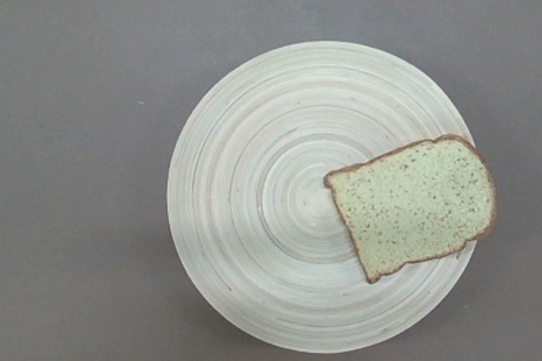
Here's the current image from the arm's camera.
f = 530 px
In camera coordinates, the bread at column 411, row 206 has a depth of 49.4 centimetres.
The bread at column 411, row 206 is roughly 13.9 centimetres across.
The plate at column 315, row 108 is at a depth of 50.3 centimetres.
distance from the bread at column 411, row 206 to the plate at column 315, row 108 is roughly 13.0 centimetres
